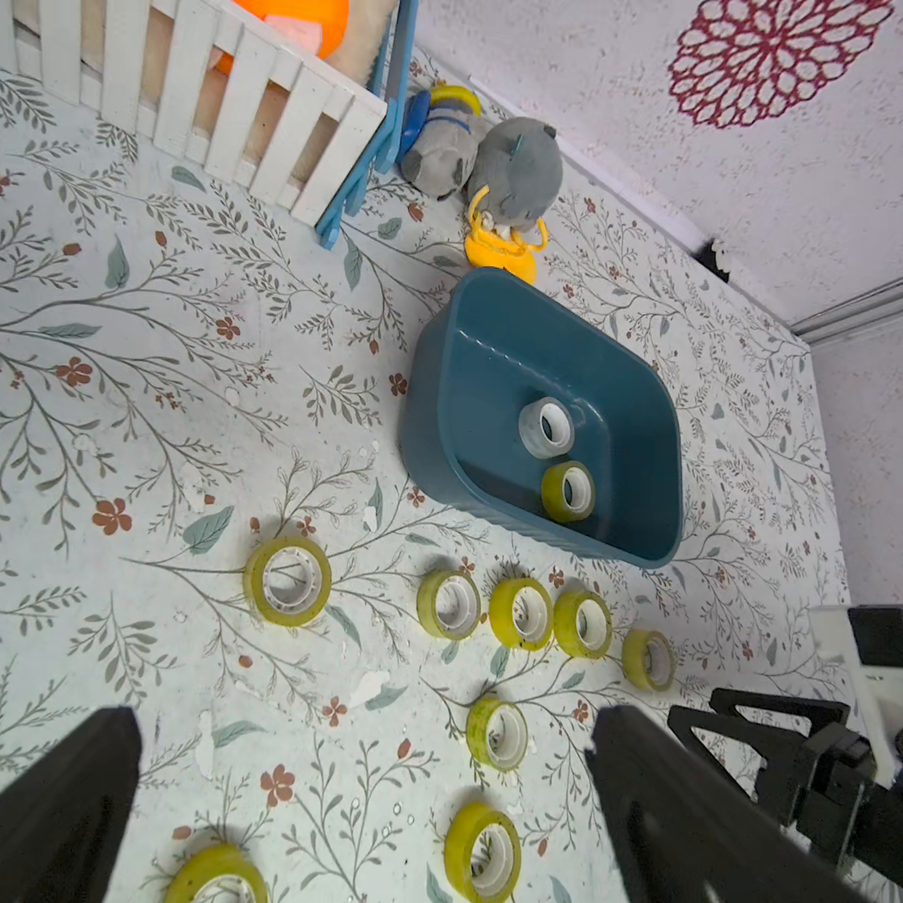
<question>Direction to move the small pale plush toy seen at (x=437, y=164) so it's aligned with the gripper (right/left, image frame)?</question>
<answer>left</answer>
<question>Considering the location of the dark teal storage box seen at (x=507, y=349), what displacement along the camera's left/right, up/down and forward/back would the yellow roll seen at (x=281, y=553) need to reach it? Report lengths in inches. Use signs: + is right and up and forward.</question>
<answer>[6.6, 5.4, 5.2]</answer>
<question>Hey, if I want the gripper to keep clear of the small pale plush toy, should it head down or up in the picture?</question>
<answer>down</answer>
